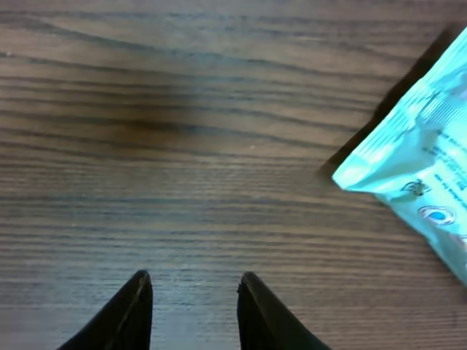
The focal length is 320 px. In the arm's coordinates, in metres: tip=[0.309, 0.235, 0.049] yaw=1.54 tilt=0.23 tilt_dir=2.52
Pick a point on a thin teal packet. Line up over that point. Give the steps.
Thin teal packet: pixel (428, 161)
Going straight down, the gripper lands at: (178, 218)
Offset right in the picture ~ 0.105 m
Offset up in the picture ~ 0.030 m
Picture right, in the arm's axes = (cos(yaw), sin(yaw)) = (cos(1.54), sin(1.54)) = (0.031, 1.000)
Picture up, in the arm's axes = (-sin(yaw), cos(yaw)) = (-1.000, 0.031)
Move = offset right * picture right + offset up * picture up = 0.105 * (0.031, 1.000) + 0.030 * (-1.000, 0.031) = (-0.027, 0.106) m
New position = tip + move = (0.309, 0.235) + (-0.027, 0.106) = (0.282, 0.341) m
Distance to move = sqrt((-0.027)**2 + 0.106**2) = 0.109 m
Lined up before the move (within 0.02 m)? 0.109 >= 0.02, so no
